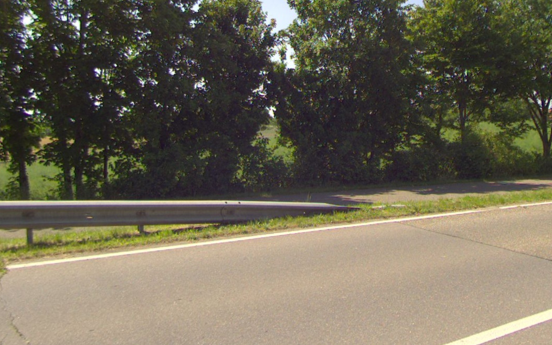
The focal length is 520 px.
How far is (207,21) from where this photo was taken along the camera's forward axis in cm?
1471

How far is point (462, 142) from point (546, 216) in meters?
11.1

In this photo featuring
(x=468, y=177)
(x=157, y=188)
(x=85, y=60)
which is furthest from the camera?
(x=468, y=177)

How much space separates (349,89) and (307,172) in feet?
9.99

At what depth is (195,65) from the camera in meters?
14.3

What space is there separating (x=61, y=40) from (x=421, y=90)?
485 inches

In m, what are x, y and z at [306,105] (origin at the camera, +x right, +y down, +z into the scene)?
(0.93, -1.97, 15.76)

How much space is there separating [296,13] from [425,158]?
21.3 feet

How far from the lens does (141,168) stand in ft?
50.5

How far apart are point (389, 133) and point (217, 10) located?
6.97 meters

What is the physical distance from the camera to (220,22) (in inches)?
596

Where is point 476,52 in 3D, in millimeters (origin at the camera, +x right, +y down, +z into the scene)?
(8114, -4658, 20551)

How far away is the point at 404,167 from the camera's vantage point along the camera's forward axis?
55.4ft

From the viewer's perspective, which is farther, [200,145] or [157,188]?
[200,145]

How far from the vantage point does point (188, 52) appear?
43.2 feet

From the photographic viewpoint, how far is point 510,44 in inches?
762

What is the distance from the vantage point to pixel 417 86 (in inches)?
751

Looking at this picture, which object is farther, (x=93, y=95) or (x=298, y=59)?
(x=298, y=59)

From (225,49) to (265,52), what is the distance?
60.4 inches

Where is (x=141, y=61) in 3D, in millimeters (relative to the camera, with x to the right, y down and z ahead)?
(-3739, -2974, 14202)

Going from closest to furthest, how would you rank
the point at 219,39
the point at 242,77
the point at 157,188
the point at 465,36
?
the point at 157,188
the point at 219,39
the point at 242,77
the point at 465,36

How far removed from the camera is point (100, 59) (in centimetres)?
1194
